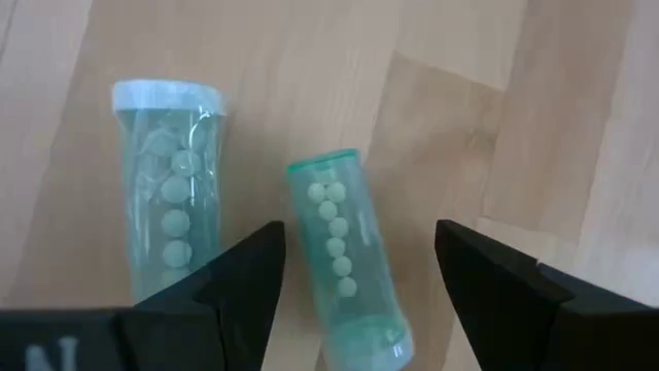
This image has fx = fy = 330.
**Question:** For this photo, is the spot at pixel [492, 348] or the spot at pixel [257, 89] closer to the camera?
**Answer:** spot at pixel [492, 348]

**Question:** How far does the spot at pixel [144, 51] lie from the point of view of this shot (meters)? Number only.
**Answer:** 0.095

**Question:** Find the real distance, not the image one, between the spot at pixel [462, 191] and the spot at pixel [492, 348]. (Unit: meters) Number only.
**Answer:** 0.056

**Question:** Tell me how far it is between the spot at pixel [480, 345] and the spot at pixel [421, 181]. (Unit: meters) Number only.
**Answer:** 0.053

